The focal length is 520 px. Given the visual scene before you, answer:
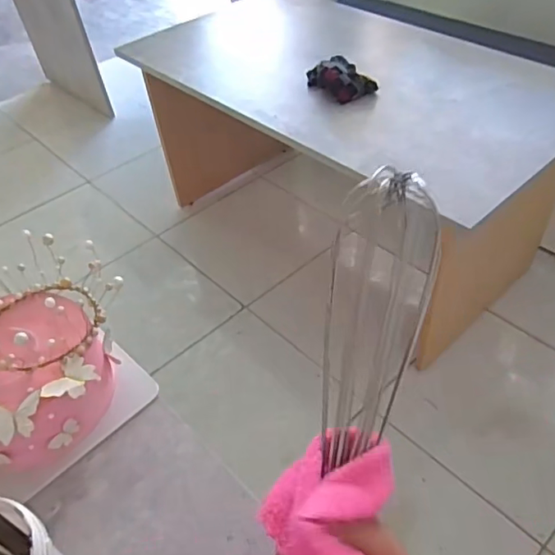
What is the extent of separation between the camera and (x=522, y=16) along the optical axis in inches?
63.03

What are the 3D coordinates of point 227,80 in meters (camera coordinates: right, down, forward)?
(-0.105, -0.415, 1.142)

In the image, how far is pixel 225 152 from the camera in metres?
1.503

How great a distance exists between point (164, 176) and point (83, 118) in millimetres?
766

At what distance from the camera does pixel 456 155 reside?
886 millimetres

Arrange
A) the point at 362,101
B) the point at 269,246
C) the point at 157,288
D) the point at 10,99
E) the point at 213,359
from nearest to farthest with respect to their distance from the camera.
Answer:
the point at 362,101
the point at 213,359
the point at 157,288
the point at 269,246
the point at 10,99

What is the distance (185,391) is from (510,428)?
715 mm

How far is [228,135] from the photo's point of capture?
1485 millimetres

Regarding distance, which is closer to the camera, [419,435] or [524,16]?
[419,435]

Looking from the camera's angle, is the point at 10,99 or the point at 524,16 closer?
the point at 524,16

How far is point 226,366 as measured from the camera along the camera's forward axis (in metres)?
1.249

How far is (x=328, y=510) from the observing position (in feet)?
0.876

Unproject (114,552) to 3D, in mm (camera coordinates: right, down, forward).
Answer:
(-150, 255, 477)

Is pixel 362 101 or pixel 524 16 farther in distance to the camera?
pixel 524 16

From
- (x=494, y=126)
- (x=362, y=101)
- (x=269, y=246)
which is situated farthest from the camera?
(x=269, y=246)

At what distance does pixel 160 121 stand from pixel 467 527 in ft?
3.892

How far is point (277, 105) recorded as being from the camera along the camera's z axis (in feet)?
3.430

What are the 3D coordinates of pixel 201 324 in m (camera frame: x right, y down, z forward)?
(-0.189, 0.121, 1.307)

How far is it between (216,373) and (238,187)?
1.900ft

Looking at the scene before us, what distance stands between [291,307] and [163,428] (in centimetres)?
72.1

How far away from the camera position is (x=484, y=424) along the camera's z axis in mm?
1025

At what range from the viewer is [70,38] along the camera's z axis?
186.7cm

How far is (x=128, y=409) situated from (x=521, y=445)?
79.4 cm
